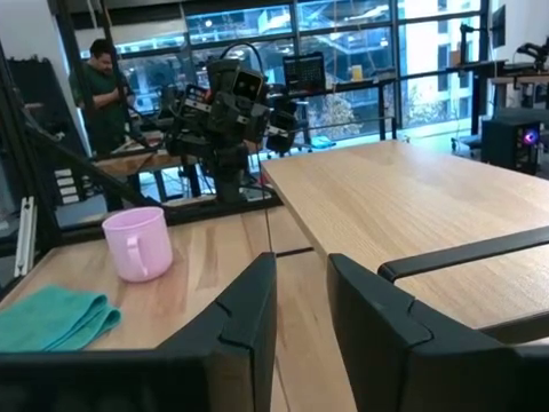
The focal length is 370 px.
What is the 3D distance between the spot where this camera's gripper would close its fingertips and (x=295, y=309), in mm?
337

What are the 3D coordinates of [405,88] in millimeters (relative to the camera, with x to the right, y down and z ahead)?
(1654, -1481, 4687)

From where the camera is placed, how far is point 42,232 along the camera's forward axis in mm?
711

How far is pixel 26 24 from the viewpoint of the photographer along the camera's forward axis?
3.755 m

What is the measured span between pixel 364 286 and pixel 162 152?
1738 mm

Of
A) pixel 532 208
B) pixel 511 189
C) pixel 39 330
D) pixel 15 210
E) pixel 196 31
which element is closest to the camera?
pixel 532 208

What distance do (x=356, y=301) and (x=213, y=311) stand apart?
0.107 feet

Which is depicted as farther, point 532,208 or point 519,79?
point 519,79

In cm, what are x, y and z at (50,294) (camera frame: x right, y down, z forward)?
(-30.3, 12.0, 50.2)

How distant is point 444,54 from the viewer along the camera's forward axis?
455.5 centimetres

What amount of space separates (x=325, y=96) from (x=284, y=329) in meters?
4.579

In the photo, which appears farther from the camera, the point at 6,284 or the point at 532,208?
the point at 6,284

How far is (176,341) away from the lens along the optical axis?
6.0 cm

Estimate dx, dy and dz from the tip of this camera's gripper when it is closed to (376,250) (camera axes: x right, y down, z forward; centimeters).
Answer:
(5.0, 0.8, 11.3)

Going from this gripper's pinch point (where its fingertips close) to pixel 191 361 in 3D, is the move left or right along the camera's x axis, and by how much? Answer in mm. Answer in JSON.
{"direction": "left", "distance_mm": 19}

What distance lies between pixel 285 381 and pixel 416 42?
505.3 cm

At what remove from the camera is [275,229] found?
26.15 inches

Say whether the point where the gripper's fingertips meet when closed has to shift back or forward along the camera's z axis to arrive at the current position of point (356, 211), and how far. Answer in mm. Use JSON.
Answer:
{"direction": "forward", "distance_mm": 177}

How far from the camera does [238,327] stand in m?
0.064

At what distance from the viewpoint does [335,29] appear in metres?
4.596

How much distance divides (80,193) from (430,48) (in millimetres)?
4825

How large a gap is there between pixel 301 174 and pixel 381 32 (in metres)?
4.844

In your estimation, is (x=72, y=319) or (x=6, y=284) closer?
(x=72, y=319)

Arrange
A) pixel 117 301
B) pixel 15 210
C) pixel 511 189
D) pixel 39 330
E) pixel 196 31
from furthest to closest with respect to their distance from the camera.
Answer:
pixel 196 31
pixel 15 210
pixel 117 301
pixel 39 330
pixel 511 189

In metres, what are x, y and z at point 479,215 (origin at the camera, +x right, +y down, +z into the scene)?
(0.136, 0.006, 0.246)

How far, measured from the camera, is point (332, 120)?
15.638 feet

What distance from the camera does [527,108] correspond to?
3448 millimetres
